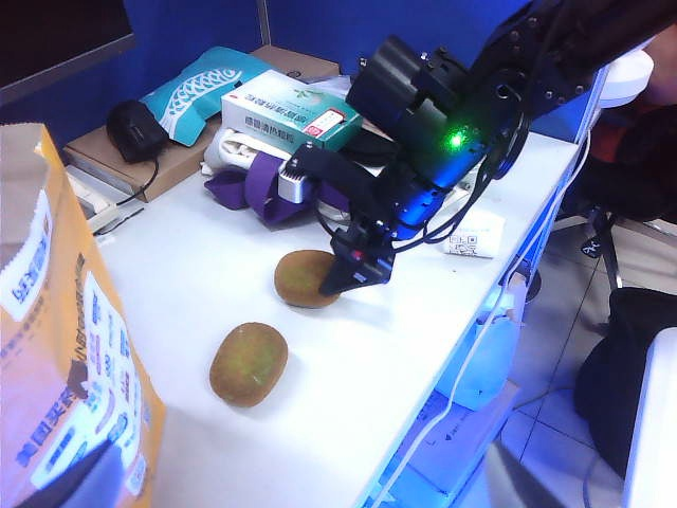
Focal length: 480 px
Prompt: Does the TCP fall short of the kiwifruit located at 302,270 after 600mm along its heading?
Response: No

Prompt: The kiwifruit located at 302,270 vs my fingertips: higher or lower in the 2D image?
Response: Higher

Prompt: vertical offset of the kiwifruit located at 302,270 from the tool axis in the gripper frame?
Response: Down by 162mm

